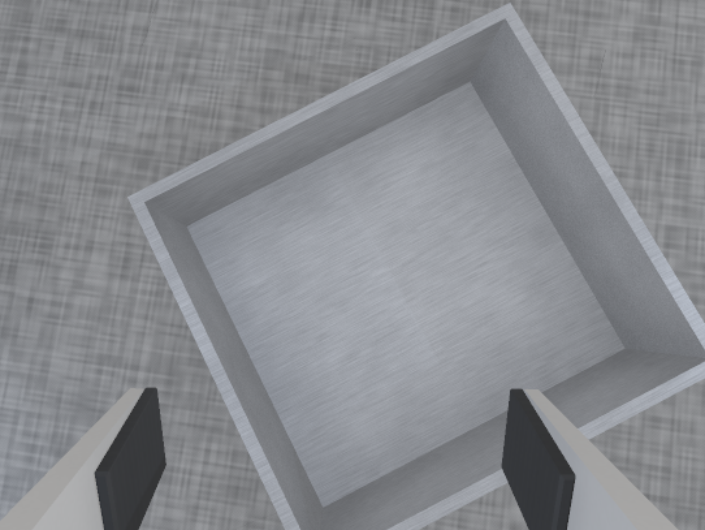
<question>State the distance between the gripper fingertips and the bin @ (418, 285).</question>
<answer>16 cm</answer>
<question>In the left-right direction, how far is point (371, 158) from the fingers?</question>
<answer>2 cm to the right</answer>
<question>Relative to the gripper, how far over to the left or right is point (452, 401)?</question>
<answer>6 cm to the right</answer>
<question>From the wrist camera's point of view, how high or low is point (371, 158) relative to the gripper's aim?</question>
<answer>3 cm up</answer>
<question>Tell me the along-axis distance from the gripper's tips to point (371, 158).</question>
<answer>18 cm</answer>
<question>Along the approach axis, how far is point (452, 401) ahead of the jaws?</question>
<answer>13 cm</answer>
